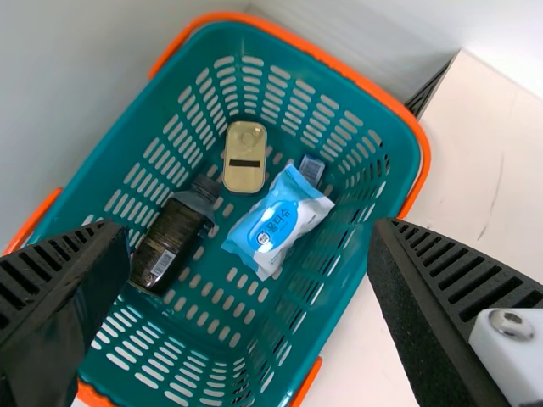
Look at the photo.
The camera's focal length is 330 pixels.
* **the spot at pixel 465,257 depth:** 8.7 centimeters
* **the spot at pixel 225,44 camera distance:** 34.6 centimeters
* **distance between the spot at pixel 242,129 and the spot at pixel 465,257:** 39.9 centimeters
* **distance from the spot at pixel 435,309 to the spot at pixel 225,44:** 34.1 centimeters
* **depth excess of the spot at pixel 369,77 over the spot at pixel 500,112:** 13.2 centimeters
